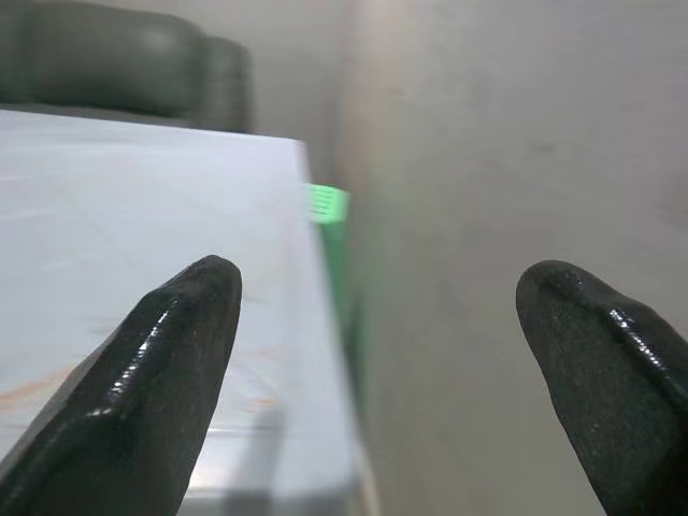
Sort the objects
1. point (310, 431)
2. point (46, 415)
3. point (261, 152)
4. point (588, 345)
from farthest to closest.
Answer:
point (261, 152)
point (310, 431)
point (588, 345)
point (46, 415)

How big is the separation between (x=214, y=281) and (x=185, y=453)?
31mm

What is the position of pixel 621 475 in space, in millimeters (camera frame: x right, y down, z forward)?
(44, 35, 69)

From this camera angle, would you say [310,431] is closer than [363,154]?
Yes

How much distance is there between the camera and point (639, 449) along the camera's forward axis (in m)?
0.066

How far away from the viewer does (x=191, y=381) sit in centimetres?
7.3

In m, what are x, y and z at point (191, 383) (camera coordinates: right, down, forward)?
(-0.025, 0.022, 0.073)

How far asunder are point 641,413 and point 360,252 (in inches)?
33.26

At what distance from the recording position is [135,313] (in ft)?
0.229

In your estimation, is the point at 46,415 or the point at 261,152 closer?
the point at 46,415

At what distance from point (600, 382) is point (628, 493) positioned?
0.017m

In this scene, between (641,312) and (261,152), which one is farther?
(261,152)

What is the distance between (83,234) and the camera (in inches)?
14.49

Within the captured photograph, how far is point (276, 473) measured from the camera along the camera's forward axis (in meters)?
0.198

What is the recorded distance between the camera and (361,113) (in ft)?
2.989

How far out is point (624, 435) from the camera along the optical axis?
0.068m

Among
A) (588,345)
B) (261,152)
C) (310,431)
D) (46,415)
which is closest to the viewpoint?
(46,415)

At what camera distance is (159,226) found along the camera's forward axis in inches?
15.98

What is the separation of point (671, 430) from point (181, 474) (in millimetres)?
73

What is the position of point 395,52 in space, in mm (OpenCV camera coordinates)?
(97, -379, 831)

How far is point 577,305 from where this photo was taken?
7.9 centimetres

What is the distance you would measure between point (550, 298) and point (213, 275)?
6.8 centimetres

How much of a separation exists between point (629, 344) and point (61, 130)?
100.6 cm
